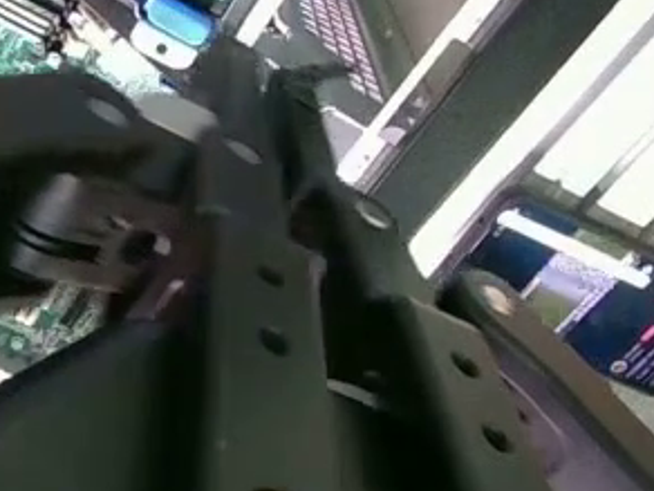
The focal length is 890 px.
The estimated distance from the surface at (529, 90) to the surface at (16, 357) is 33.8cm.
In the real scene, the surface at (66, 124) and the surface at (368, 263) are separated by 4.2cm, point to point.
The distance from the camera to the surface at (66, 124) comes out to 10.2cm.
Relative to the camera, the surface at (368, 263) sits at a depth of 11.6cm.
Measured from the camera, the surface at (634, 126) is 44.1cm away.
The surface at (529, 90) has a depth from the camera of 22.2cm.
